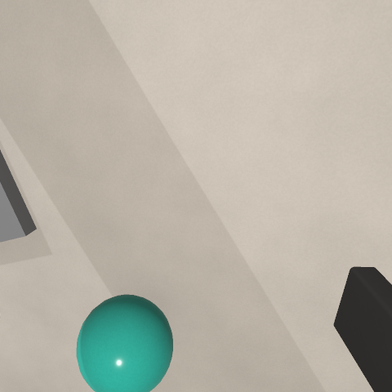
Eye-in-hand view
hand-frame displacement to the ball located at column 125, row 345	0.02 m left, 0.04 m down, 0.02 m forward
